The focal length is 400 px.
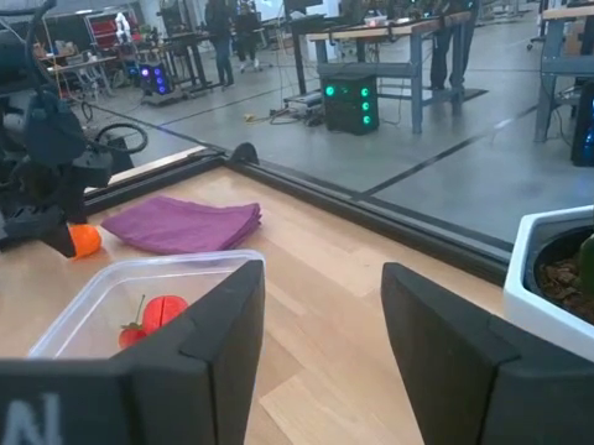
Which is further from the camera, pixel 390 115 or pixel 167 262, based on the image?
pixel 390 115

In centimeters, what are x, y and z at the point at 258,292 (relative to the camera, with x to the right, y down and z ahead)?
(-1.0, 1.7, 9.8)

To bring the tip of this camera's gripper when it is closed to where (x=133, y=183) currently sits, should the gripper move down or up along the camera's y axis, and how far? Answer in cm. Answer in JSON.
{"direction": "up", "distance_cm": 9.5}

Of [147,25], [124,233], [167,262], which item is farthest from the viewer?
[147,25]

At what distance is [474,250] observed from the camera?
1.422 feet

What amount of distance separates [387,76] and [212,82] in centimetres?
239.2

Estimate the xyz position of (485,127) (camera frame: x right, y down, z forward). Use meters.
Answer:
(1.532, -0.769, 3.289)

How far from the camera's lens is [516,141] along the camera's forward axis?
295.4 cm

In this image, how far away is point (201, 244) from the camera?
20.83 inches

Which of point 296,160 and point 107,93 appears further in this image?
point 107,93

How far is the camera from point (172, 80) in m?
4.758

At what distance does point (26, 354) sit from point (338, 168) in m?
2.732

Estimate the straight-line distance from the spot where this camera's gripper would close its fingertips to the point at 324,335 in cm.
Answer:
28.1

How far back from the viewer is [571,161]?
254.6 cm

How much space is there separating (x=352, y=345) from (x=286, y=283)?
0.122m

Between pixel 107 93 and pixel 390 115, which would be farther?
pixel 107 93

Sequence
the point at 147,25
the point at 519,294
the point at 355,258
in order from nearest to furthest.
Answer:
the point at 519,294, the point at 355,258, the point at 147,25

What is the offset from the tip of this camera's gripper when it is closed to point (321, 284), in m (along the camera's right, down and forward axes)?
(0.019, 0.051, 0.337)

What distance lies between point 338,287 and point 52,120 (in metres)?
0.349

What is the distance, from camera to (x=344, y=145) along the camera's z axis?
347.7 centimetres

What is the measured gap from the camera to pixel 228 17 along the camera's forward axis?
456.7 cm

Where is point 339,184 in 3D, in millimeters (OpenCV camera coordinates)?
(292, -259, 2773)

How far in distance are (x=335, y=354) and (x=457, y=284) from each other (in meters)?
0.151

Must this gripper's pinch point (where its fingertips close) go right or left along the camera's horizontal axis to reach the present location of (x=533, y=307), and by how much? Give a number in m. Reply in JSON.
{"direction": "right", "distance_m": 0.098}

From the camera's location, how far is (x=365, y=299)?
41.4 centimetres

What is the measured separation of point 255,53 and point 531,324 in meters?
5.050

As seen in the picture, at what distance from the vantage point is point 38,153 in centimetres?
40.4
